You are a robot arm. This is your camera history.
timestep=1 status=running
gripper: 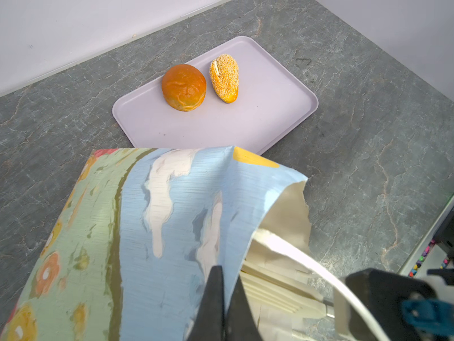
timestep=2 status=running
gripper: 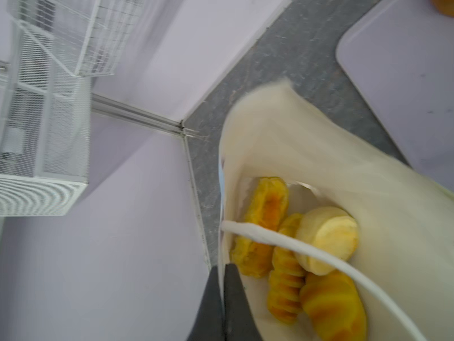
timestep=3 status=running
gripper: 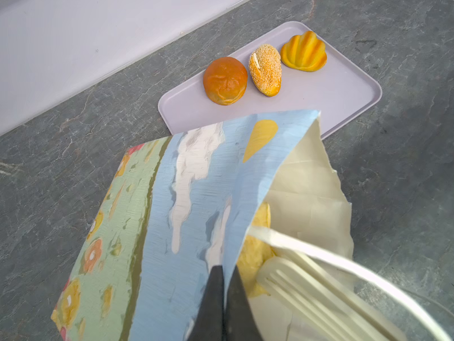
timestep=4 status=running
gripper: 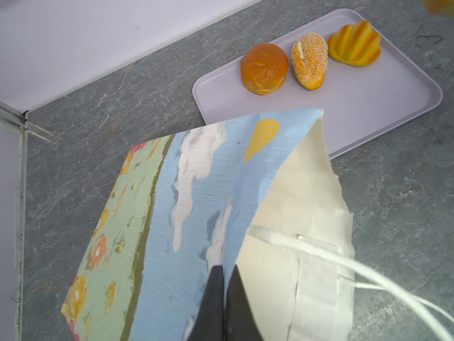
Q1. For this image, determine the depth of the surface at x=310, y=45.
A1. 348 millimetres

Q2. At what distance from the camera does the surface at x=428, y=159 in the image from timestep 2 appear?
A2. 239 millimetres

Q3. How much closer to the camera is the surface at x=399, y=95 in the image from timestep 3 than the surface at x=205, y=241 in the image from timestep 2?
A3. 128 millimetres

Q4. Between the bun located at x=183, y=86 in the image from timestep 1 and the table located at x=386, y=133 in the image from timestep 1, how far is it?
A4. 450 millimetres

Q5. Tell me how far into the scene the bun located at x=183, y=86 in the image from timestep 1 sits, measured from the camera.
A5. 371 millimetres

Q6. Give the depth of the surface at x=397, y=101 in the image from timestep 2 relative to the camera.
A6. 263 millimetres

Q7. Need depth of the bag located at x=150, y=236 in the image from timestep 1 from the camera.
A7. 154 millimetres

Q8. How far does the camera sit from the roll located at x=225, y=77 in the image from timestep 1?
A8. 388 millimetres

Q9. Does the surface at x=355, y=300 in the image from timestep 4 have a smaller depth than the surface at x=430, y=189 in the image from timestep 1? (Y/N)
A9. Y

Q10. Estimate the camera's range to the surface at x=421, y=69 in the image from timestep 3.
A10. 390 millimetres

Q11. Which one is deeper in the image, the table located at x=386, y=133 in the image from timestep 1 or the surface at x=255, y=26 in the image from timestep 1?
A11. the surface at x=255, y=26 in the image from timestep 1

